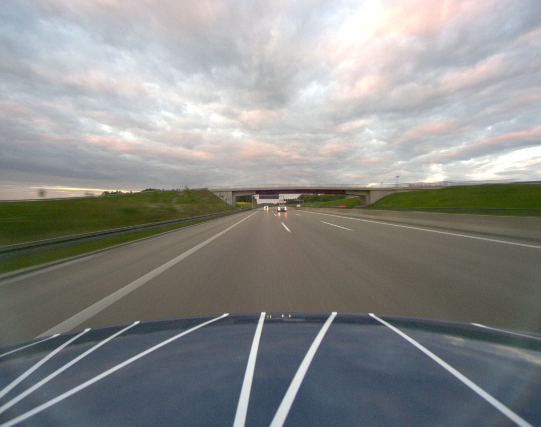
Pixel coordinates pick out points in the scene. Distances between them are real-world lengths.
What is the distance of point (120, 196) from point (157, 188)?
11632 millimetres

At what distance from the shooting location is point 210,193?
63.3 metres

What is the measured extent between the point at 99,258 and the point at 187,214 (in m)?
16.7

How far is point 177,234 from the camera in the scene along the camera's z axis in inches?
496

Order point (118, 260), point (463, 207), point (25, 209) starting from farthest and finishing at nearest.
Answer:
1. point (463, 207)
2. point (25, 209)
3. point (118, 260)

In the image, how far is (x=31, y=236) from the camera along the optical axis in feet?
25.6

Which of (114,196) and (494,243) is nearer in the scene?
(494,243)

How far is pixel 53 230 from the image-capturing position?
8752 millimetres

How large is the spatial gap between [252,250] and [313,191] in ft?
207

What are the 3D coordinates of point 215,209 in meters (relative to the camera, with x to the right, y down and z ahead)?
(-9.99, -0.78, 37.84)

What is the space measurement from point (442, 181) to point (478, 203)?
16320 millimetres

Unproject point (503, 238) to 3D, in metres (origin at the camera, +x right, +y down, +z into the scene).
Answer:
(9.32, 0.98, 8.79)

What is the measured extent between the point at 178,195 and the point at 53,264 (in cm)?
6075

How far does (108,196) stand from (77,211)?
65879 mm

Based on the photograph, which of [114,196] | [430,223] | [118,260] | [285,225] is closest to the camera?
[118,260]

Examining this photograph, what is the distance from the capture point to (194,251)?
312 inches

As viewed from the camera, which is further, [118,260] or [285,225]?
[285,225]

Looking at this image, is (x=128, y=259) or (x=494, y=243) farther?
(x=494, y=243)

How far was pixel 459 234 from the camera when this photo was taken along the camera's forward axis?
1051 centimetres

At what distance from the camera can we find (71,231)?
945cm

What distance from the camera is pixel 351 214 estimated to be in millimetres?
24690

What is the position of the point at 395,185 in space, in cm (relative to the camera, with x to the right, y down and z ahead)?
(3759, -863, 6479)

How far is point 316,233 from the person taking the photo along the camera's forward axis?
11.9 metres
